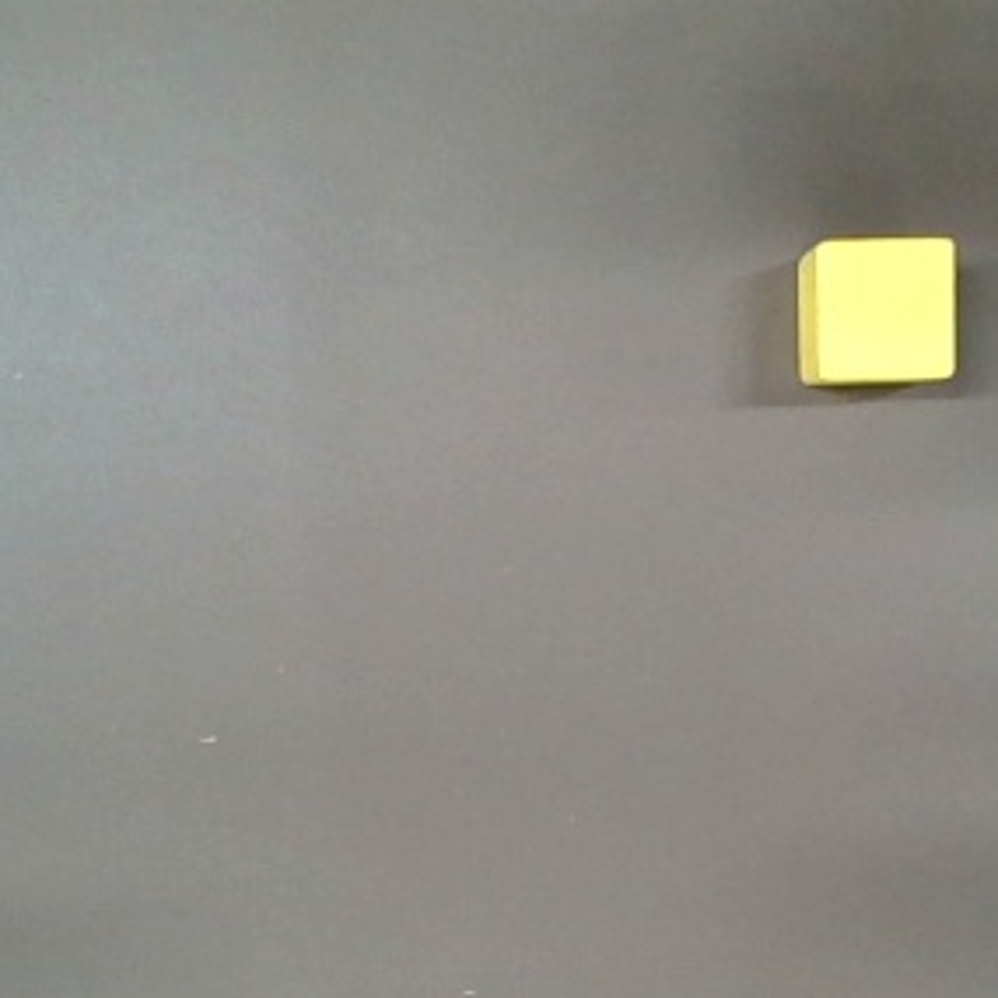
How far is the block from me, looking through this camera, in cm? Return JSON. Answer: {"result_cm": 48}
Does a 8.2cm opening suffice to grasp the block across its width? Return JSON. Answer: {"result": true}
